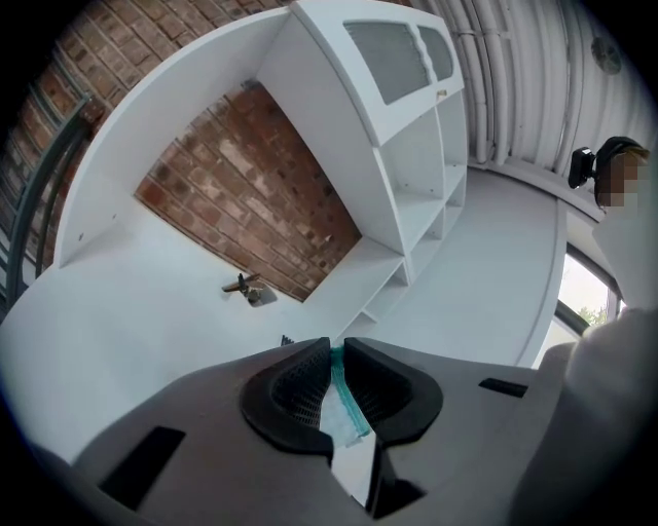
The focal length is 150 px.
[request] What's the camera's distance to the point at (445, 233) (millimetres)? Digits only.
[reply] 790
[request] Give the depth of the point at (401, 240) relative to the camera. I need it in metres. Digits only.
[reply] 0.491
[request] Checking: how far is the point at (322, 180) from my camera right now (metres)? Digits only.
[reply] 0.556
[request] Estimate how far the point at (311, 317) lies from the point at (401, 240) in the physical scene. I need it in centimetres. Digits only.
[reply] 45.9
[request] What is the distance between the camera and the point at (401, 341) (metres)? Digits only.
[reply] 0.765
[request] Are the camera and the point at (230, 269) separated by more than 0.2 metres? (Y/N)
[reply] Y
